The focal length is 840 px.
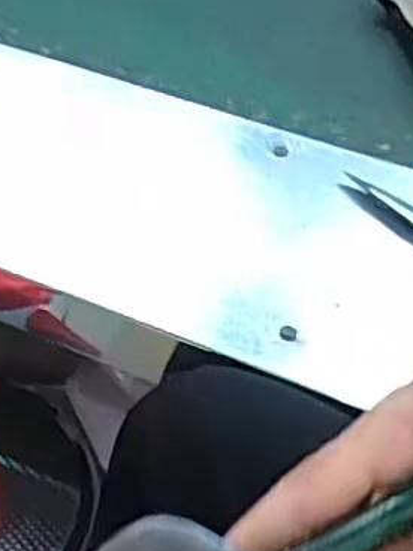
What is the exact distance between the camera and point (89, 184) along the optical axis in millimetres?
691

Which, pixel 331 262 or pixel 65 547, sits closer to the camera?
pixel 331 262

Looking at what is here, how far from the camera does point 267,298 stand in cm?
65.8

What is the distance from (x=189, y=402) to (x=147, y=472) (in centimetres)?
4.9

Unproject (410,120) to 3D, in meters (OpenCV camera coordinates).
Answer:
(0.174, -0.131, 0.773)

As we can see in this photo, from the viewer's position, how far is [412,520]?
0.812ft

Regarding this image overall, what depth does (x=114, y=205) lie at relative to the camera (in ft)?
2.265

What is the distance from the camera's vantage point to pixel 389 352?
617 mm

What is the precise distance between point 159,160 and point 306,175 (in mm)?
116

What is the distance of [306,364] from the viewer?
0.644 meters

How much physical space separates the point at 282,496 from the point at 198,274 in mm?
418

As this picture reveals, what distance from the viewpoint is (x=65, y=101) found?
2.273 feet

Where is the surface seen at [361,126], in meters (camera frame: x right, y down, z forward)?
(0.130, -0.125, 0.757)

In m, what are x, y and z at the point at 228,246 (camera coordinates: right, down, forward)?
(0.016, -0.022, 0.666)

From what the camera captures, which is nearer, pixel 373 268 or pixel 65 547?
pixel 373 268

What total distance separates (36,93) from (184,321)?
223 millimetres

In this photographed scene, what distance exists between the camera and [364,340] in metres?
0.630

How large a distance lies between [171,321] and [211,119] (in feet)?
0.532

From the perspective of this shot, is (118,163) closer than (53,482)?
Yes

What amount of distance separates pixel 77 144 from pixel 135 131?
0.050 metres

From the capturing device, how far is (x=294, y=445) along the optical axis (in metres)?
0.491
